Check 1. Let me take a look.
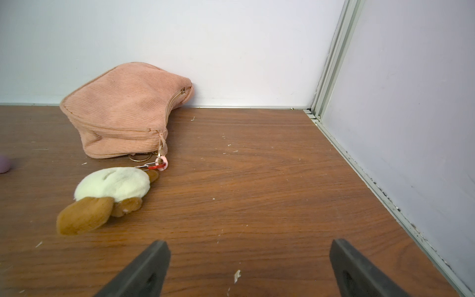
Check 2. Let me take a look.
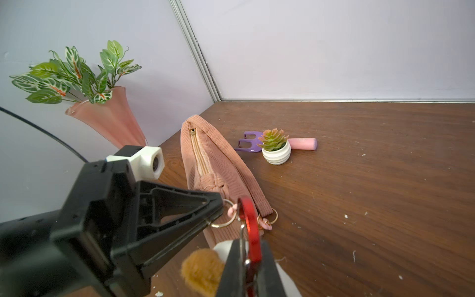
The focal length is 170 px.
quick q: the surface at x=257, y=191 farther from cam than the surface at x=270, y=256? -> yep
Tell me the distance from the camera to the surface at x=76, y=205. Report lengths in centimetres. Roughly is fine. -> 11
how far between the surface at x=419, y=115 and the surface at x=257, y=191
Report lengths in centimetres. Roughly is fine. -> 39
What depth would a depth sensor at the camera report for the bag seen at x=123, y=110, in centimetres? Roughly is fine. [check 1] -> 29
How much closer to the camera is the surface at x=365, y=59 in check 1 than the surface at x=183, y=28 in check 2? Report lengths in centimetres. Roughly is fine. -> 38
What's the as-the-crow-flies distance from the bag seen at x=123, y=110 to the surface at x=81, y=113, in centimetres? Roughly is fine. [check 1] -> 5
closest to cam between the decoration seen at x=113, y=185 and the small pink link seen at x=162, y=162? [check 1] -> decoration
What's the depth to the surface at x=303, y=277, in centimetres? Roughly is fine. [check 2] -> 22
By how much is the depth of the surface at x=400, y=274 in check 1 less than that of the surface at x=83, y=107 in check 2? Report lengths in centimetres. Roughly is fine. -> 26
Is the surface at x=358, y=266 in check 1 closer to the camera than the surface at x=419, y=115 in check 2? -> yep
